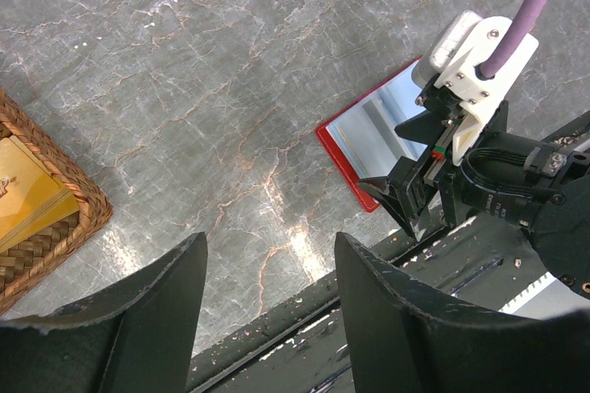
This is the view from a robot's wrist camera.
Are my fingertips within 10 cm of the card holder at pixel column 352, row 151? (Y/N)
=> N
gripper pushed 3 cm where it points... still short of the wicker basket at pixel column 79, row 188? (Y/N)
=> Y
On which side, left or right, of the fingers is the wicker basket at pixel column 79, row 188?
=> left
